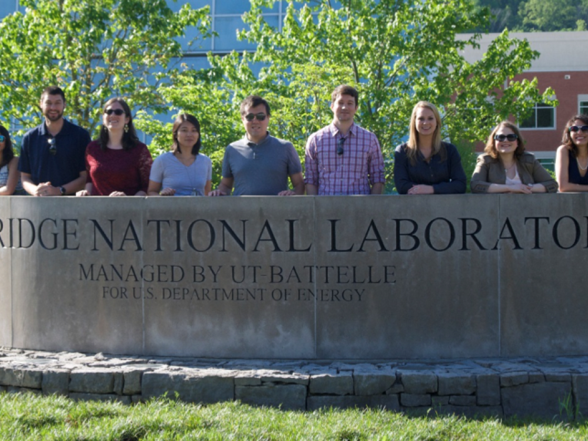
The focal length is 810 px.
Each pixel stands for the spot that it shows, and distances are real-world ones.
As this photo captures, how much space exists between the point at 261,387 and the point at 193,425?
2.64ft

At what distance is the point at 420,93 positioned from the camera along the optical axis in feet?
47.8

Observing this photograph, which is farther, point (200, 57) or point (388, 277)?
point (200, 57)

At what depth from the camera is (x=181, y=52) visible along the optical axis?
48.2 ft

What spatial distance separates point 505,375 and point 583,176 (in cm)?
195

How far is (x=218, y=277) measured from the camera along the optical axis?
20.5 ft

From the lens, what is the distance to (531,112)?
16567mm

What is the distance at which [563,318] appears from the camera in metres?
6.15

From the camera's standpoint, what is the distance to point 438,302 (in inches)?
241

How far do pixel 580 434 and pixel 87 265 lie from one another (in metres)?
3.83

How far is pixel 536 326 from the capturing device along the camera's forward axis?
614cm

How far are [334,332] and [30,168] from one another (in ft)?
9.83

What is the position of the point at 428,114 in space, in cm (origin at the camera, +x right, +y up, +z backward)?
(103, 81, -616)

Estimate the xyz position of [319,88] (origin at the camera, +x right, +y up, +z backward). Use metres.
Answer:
(0.43, 2.22, -13.53)

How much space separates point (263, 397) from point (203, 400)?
0.42 meters

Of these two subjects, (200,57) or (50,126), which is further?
(200,57)

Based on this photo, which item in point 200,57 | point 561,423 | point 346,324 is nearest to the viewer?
point 561,423

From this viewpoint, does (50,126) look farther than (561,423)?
Yes

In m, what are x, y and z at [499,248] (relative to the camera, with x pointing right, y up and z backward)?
(1.56, -0.21, -6.12)

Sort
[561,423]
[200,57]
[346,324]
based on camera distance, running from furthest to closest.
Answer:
[200,57]
[346,324]
[561,423]

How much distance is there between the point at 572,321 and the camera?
242 inches

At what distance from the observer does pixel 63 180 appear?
689 centimetres

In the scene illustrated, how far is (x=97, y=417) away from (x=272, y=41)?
11.1 m
